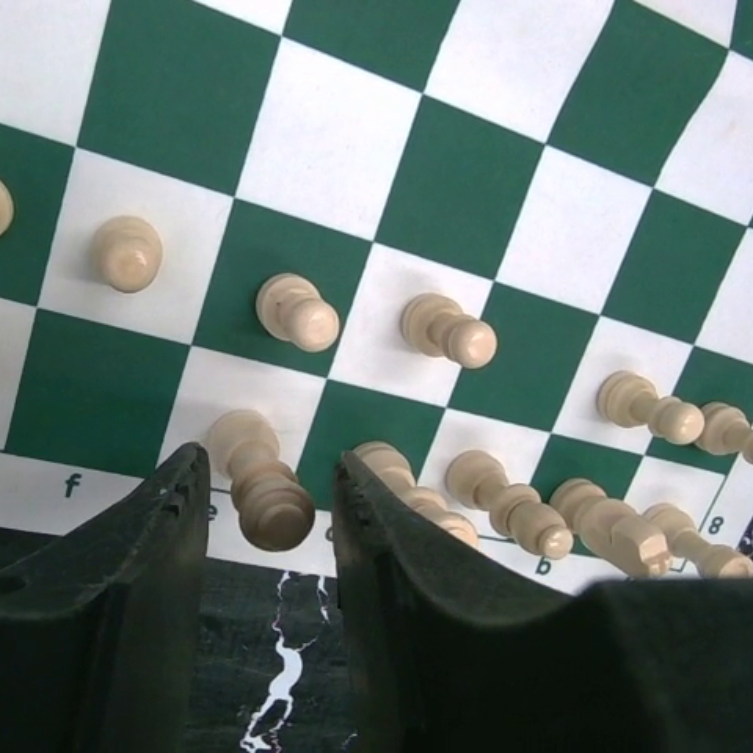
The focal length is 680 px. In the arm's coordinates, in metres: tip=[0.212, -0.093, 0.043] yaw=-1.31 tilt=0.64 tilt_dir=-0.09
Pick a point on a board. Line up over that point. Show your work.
Board: pixel (643, 173)
Going straight down, the gripper lands at: (267, 463)
Error right in the image ≈ 0.111 m
Error up in the image ≈ 0.063 m
Image right, in the arm's axes = (cos(yaw), sin(yaw)) = (cos(-1.31), sin(-1.31)) = (0.258, -0.966)
Image up, in the arm's axes = (-sin(yaw), cos(yaw)) = (0.966, 0.258)
Move = error right · image right + error up · image up = 0.111 · (0.258, -0.966) + 0.063 · (0.966, 0.258) = (0.089, -0.091) m
Goal = tip + move = (0.212, -0.093) + (0.089, -0.091) = (0.301, -0.184) m
Length of the move = √(0.089² + (-0.091)²) = 0.127 m
Already lined up (within 0.02 m)? 0.127 ≥ 0.02, so no
